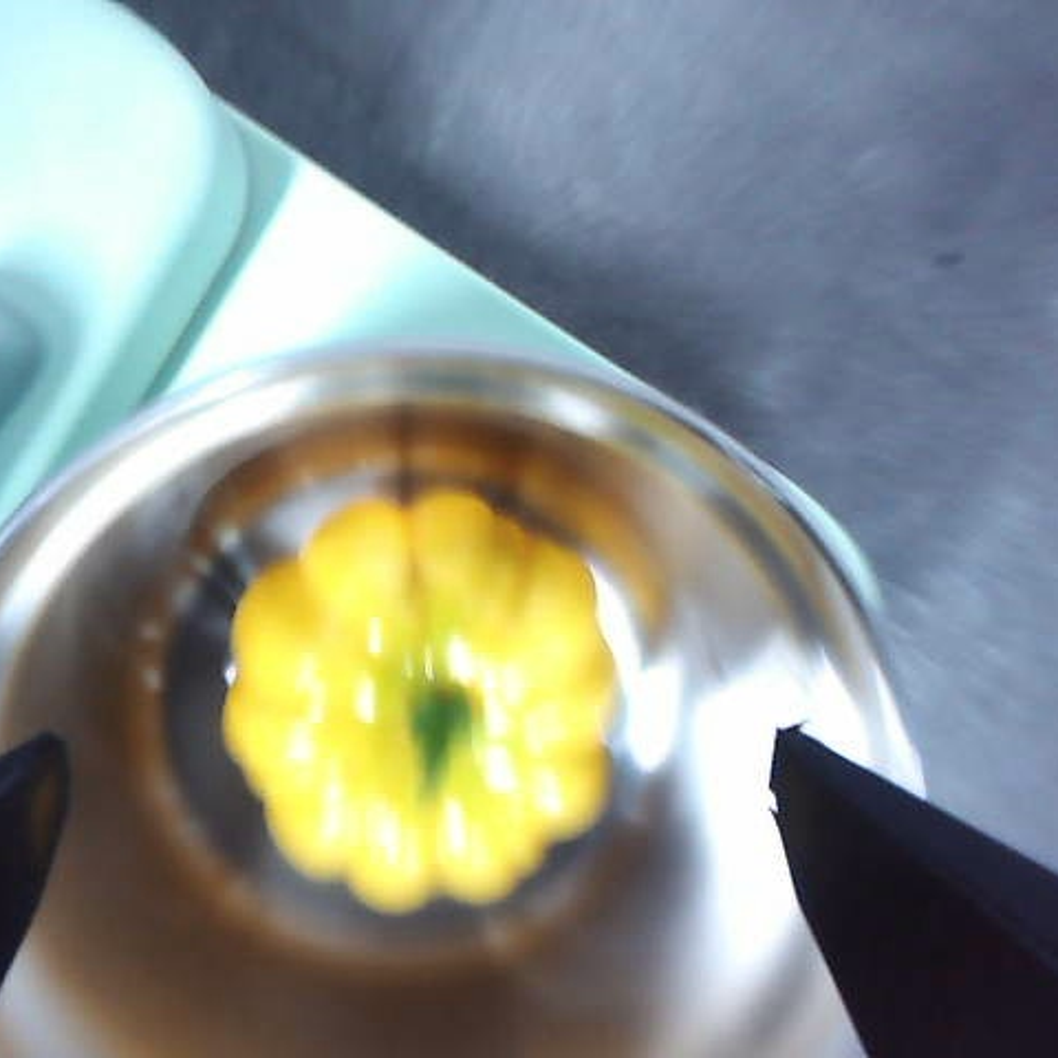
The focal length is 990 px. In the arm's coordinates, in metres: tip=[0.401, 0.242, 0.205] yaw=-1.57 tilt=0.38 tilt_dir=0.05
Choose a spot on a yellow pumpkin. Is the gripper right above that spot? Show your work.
Yellow pumpkin: at (419, 699)
Going straight down, the gripper lands at: (429, 689)
Error right in the image: about -0.002 m
Error up in the image: about -0.002 m
Image right, in the arm's axes = (cos(yaw), sin(yaw)) = (cos(-1.57), sin(-1.57)) = (0.001, -1.000)
Image up, in the arm's axes = (-sin(yaw), cos(yaw)) = (1.000, 0.001)
Move = error right * image right + error up * image up = -0.002 * (0.001, -1.000) + (-0.002) * (1.000, 0.001) = (-0.002, 0.002) m
Target = tip + move = (0.401, 0.242) + (-0.002, 0.002) = (0.399, 0.244) m
Distance to move = sqrt((-0.002)^2 + 0.002^2) = 0.003 m
Lined up (within 0.02 m)? 0.003 < 0.02, so yes
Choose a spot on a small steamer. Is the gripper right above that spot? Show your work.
Small steamer: at (25, 638)
Going straight down, the gripper lands at: (429, 689)
Error right in the image: about -0.063 m
Error up in the image: about 0.012 m
Image right, in the arm's axes = (cos(yaw), sin(yaw)) = (cos(-1.57), sin(-1.57)) = (0.001, -1.000)
Image up, in the arm's axes = (-sin(yaw), cos(yaw)) = (1.000, 0.001)
Move = error right * image right + error up * image up = -0.063 * (0.001, -1.000) + 0.012 * (1.000, 0.001) = (0.012, 0.063) m
Target = tip + move = (0.401, 0.242) + (0.012, 0.063) = (0.413, 0.305) m
Distance to move = sqrt(0.012^2 + 0.063^2) = 0.064 m
Lined up (within 0.02 m)? 0.064 >= 0.02, so no
